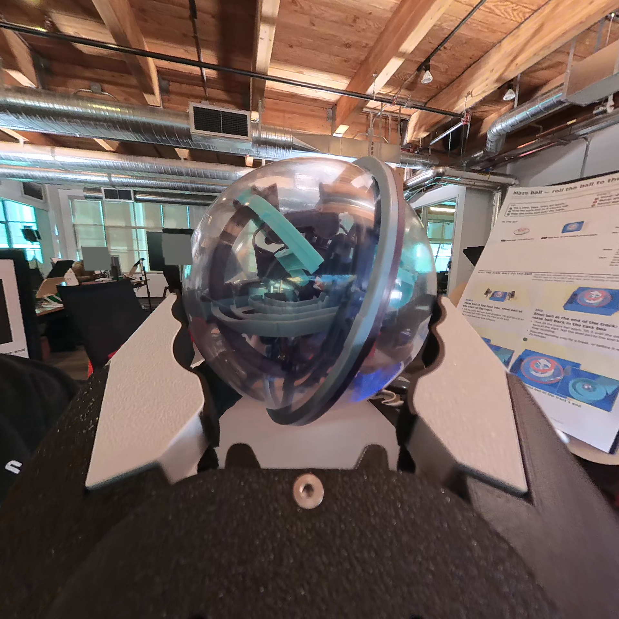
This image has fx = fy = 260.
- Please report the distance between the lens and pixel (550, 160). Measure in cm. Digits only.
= 397.6
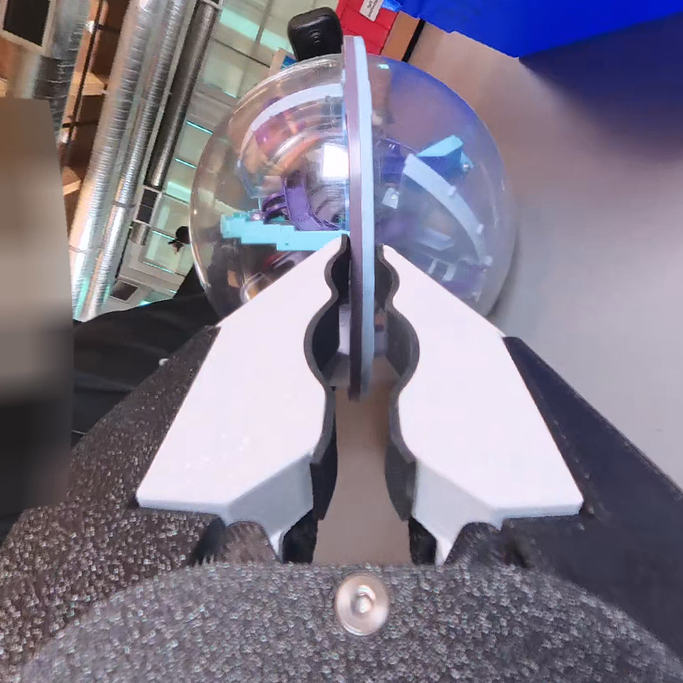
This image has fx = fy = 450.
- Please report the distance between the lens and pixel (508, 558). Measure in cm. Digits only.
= 6.3
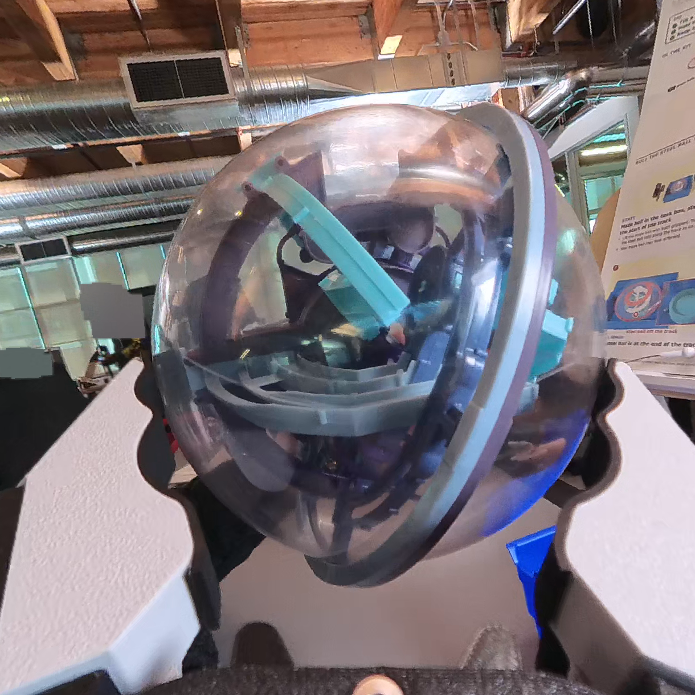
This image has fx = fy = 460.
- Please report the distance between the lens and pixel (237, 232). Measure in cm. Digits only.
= 12.6
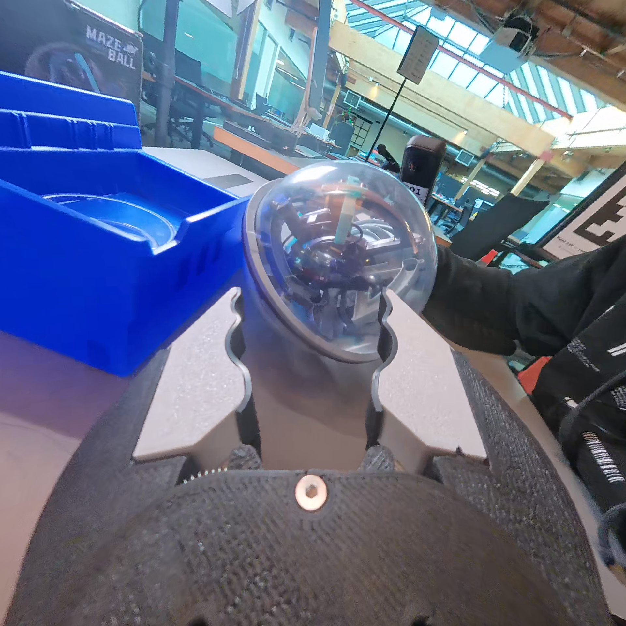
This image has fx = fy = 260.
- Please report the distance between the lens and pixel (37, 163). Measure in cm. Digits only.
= 23.9
